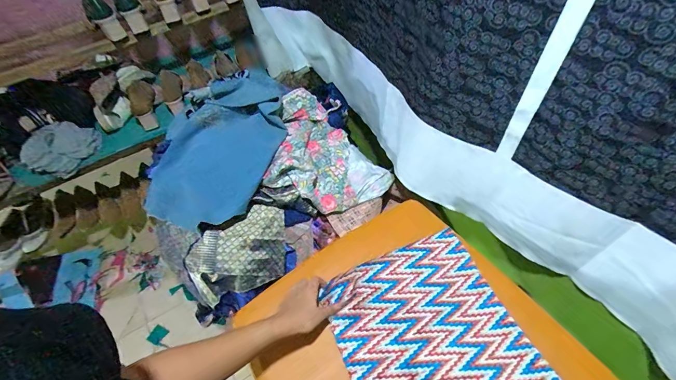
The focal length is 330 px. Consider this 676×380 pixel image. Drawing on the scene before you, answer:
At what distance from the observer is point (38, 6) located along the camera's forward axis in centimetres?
97.5

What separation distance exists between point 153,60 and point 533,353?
1.356 metres

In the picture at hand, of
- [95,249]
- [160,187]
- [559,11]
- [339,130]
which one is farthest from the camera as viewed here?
[95,249]

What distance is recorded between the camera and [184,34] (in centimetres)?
110.4

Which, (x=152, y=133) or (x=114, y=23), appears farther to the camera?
(x=152, y=133)

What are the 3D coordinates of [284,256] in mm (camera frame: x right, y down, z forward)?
(-144, 181, 883)

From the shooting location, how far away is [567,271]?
27.54 inches

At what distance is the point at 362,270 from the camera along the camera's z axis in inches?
24.39

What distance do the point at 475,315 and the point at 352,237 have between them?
0.273 m

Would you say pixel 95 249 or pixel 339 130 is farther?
pixel 95 249

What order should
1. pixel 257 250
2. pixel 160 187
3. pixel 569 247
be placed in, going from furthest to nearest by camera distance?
pixel 160 187 → pixel 257 250 → pixel 569 247

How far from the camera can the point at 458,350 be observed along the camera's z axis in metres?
0.543

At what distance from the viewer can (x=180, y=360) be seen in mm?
408

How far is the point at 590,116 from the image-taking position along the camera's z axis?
47.5cm

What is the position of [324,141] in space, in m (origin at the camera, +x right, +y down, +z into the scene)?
(-0.038, -0.139, 0.931)

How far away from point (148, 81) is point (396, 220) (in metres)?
1.014

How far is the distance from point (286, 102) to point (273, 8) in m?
0.441

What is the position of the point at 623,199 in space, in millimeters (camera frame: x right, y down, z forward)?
(455, 15, 519)

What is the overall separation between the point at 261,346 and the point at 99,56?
3.638 feet

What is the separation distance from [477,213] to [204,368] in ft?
2.199

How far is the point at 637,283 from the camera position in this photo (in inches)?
23.71

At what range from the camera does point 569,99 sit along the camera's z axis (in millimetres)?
488

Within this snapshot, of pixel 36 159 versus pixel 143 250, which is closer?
pixel 36 159
